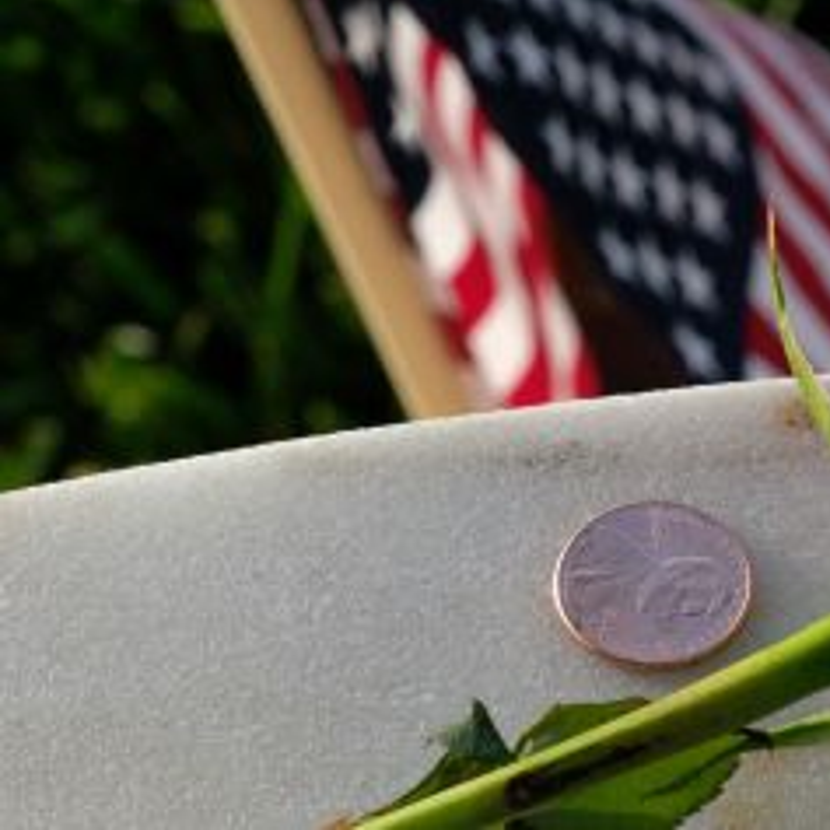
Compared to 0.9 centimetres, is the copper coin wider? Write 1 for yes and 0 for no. 1
